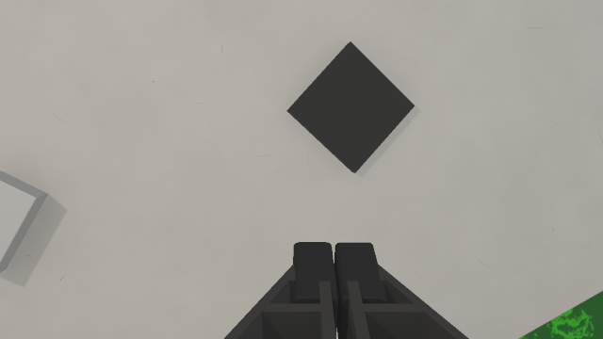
> Estimate depth: the tile at x=350, y=107.
a. 575 millimeters
b. 365 millimeters
b
> how far is the surface at x=450, y=64 from the tile at x=350, y=107 in real life
a. 93 millimeters
b. 172 millimeters
a
> Based on this photo, what's the distance between the surface at x=492, y=2 and the surface at x=58, y=149?
a. 612 millimeters
b. 351 millimeters
b
> Estimate depth: the surface at x=492, y=2.
a. 773 millimeters
b. 1536 millimeters
c. 389 millimeters
d. 3054 millimeters
c
> Tell me the distance between the camera and the surface at x=58, y=149.
a. 643 millimeters
b. 2292 millimeters
c. 340 millimeters
d. 1213 millimeters
c
